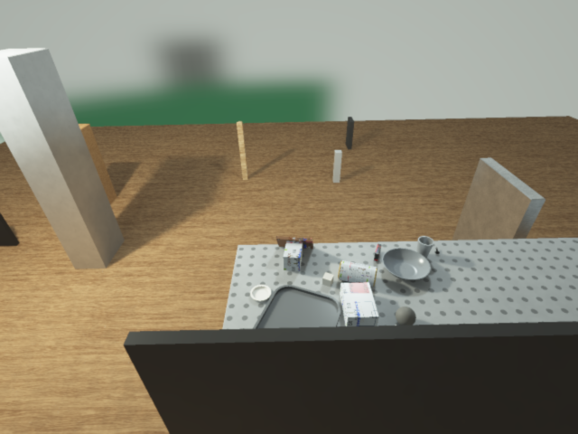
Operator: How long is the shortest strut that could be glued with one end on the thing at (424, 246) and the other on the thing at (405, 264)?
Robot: about 1cm
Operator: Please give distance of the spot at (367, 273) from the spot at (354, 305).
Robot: about 14cm
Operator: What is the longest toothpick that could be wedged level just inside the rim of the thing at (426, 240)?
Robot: about 5cm
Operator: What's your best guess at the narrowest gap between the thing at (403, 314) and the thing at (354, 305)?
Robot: about 6cm
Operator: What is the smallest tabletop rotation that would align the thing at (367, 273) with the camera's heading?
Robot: about 71 degrees
